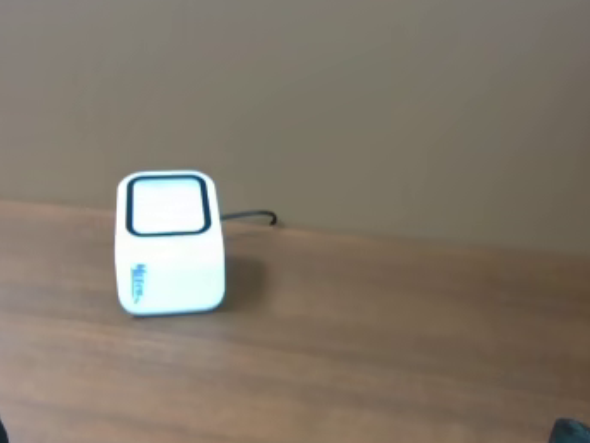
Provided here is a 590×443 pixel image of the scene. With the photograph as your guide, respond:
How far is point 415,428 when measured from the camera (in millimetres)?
360

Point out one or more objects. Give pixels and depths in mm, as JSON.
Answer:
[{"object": "scanner", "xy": [170, 242], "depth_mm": 455}]

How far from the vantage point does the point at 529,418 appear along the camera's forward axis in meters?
0.375

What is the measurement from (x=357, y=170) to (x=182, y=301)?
250mm

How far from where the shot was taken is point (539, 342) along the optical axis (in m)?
0.457

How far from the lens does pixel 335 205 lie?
63.1cm

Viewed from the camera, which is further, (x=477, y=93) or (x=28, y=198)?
(x=28, y=198)

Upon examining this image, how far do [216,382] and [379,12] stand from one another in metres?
0.374

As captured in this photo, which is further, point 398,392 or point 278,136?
point 278,136

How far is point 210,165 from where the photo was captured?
0.633 metres

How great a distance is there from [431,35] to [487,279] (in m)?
0.243

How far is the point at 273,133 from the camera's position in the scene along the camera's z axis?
1.992 ft

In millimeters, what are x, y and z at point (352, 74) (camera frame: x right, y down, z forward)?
(57, -148, 570)

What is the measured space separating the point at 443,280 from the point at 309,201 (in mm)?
175

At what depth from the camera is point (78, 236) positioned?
602mm

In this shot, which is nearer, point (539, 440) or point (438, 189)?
point (539, 440)

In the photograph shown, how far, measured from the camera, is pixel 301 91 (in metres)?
0.585

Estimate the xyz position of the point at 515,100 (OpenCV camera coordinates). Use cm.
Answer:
(21.6, -11.9, 55.7)
